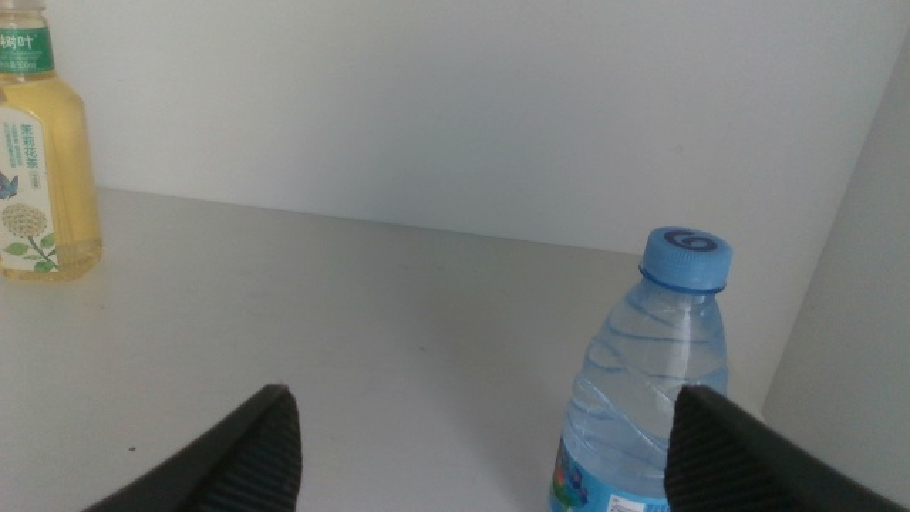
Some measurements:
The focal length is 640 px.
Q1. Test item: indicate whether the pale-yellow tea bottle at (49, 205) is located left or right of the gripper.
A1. left

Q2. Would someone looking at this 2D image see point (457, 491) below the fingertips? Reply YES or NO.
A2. YES

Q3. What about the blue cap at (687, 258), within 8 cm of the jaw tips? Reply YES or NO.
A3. NO

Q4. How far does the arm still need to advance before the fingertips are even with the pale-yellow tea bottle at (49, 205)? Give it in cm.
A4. 33.5 cm

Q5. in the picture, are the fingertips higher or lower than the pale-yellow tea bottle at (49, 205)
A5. lower

